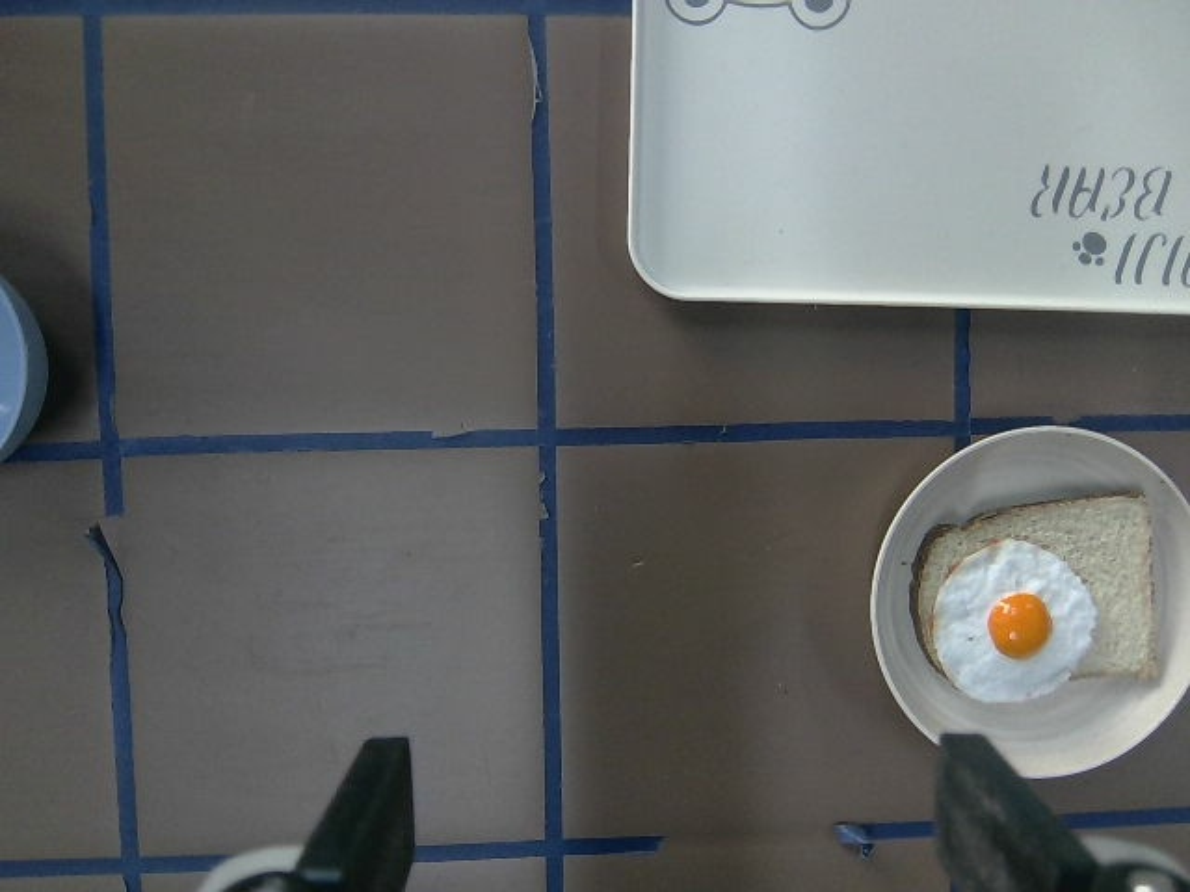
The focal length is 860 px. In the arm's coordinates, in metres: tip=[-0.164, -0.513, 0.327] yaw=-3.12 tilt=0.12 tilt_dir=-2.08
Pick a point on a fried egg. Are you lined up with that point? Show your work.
Fried egg: pixel (1014, 612)
Where the gripper would land: (591, 546)
Error right in the picture ≈ 0.228 m
Error up in the picture ≈ -0.038 m
Picture right, in the arm's axes = (cos(yaw), sin(yaw)) = (cos(-3.12), sin(-3.12)) = (-1.000, -0.022)
Picture up, in the arm's axes = (-sin(yaw), cos(yaw)) = (0.022, -1.000)
Move = error right × picture right + error up × picture up = 0.228 × (-1.000, -0.022) + (-0.038) × (0.022, -1.000) = (-0.229, 0.033) m
New position = tip + move = (-0.164, -0.513) + (-0.229, 0.033) = (-0.393, -0.480) m
Distance to move = √((-0.229)² + 0.033²) = 0.231 m
Lined up (within 0.02 m)? 0.231 ≥ 0.02, so no
